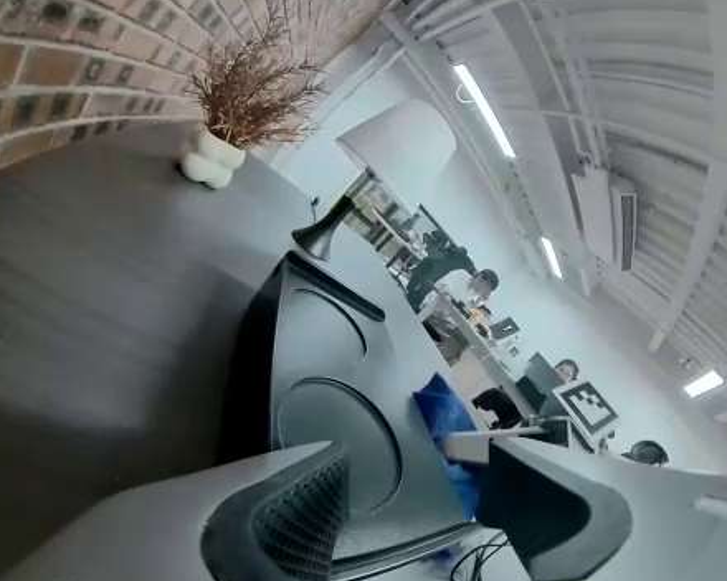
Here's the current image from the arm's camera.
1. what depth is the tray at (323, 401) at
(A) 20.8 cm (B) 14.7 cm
(B) 14.7 cm
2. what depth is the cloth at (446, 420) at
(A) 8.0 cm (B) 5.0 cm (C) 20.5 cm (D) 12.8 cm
(C) 20.5 cm
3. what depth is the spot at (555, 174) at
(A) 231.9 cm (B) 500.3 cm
(A) 231.9 cm
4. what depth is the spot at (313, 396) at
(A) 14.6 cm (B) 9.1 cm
(A) 14.6 cm
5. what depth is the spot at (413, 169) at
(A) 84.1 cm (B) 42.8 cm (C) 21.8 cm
(B) 42.8 cm
